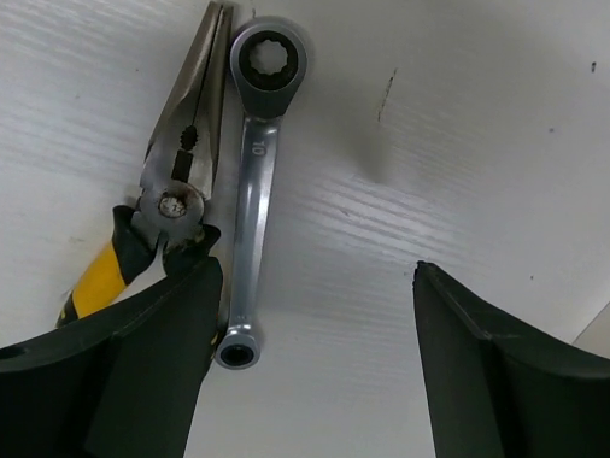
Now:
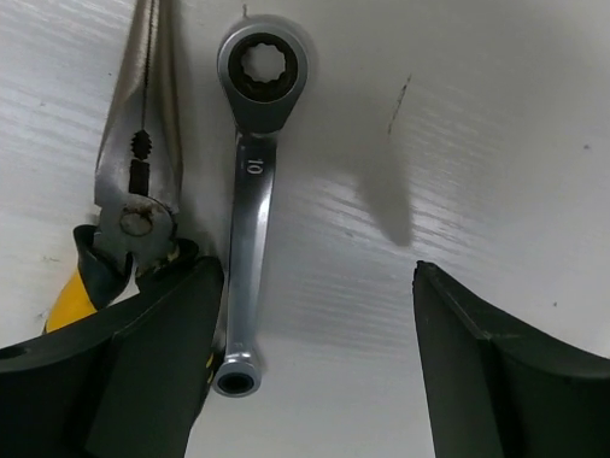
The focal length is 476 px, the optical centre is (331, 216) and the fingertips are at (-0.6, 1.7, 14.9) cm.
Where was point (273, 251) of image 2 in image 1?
[274, 228]
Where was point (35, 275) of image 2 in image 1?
[62, 255]
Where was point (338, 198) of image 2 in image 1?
[334, 179]
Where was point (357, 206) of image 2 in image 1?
[351, 187]
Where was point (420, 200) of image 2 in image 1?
[407, 181]
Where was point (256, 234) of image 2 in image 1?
[258, 211]
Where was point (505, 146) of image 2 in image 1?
[481, 131]
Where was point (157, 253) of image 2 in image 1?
[186, 234]
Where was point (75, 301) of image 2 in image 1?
[103, 275]
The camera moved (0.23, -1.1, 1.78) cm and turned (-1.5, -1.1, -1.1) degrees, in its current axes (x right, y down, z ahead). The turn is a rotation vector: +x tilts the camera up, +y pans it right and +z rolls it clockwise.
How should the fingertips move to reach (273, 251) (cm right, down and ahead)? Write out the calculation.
Match in image 1: (274, 228)
Lens distortion: small
Corrected for the turn = (274, 228) rotated by (1.5, 1.1, 1.1) degrees = (283, 215)
Parallax in y = 215 − 251 = -36 px
Pixels from centre = 215 − 216 = -1 px
Depth = (focal length × move down − pixels from centre × move ahead) / parallax = (476 × (-1.1) − (-1) × 1.78) / (-36) = (-523.6 − (-1.78)) / (-36) = -521.82 / (-36) = 14.5 cm
Right of the camera = (x − centre x) × depth / focal length = (273 − 331) × 14.5 / 476 = -1.8 cm
Down from the camera = (y − centre y) × depth / focal length = (251 − 216) × 14.5 / 476 = 1.1 cm
From the fingertips = (right, down, depth) − fingertips = (-1.8, 1.1, 14.5) − (-0.6, 1.7, 14.9) = (-1.2, -0.6, -0.4) cm
Between the fingers? yes
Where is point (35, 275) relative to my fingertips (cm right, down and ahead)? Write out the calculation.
Match in image 1: (62, 255)
Lens distortion: small
Corrected for the turn = (62, 255) rotated by (1.5, 1.1, 1.1) degrees = (74, 237)
Parallax in x = 74 − 35 = 39 px
Pixels from centre = 74 − 331 = -257 px
Depth = (focal length × move right − pixels from centre × move ahead) / parallax = (476 × 0.23 − (-257) × 1.78) / 39 = (109.48 − (-457.46)) / 39 = 566.94 / 39 = 14.5 cm
Right of the camera = (x − centre x) × depth / focal length = (35 − 331) × 14.5 / 476 = -9.0 cm
Down from the camera = (y − centre y) × depth / focal length = (275 − 216) × 14.5 / 476 = 1.8 cm
From the fingertips = (right, down, depth) − fingertips = (-9.0, 1.8, 14.5) − (-0.6, 1.7, 14.9) = (-8.4, 0.1, -0.4) cm
Between the fingers? no
